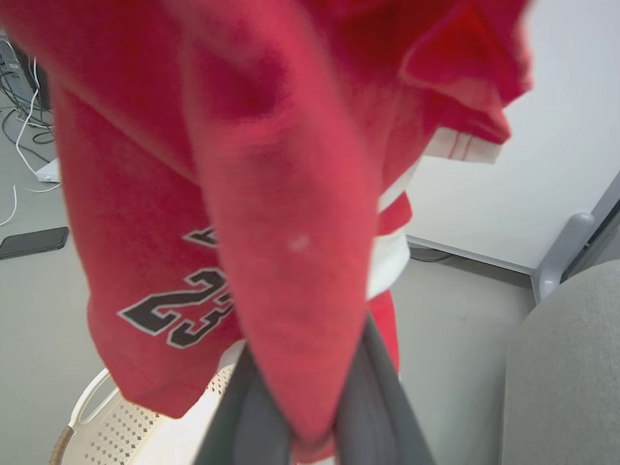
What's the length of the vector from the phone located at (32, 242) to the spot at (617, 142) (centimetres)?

129.0 cm.

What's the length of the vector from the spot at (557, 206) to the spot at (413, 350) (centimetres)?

39.0 cm.

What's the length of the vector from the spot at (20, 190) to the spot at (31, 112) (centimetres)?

71.6 cm.

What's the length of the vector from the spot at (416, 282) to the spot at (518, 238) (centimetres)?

23.6 cm.

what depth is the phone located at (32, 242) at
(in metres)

0.822 m.

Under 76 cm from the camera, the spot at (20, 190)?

No.

